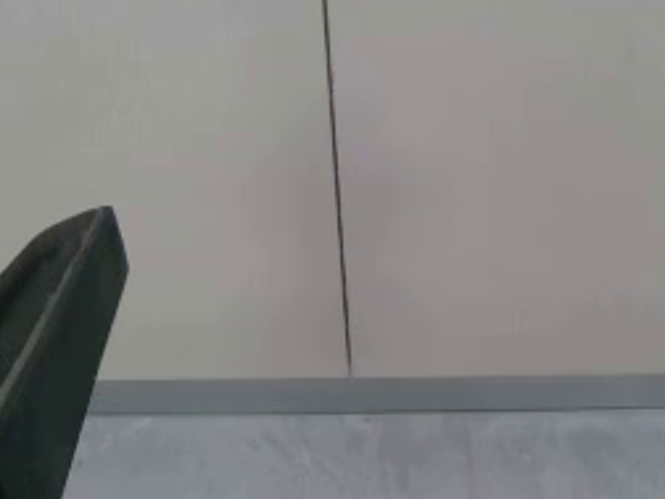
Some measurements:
How far apart are the point at (67,120) and the point at (481,157) in real space, point to point, in cm? 33.9
what is distance of the point at (67,120) to the camera
(Unit: cm) 70.3
distance from camera to the point at (98,431), in cm? 99.7
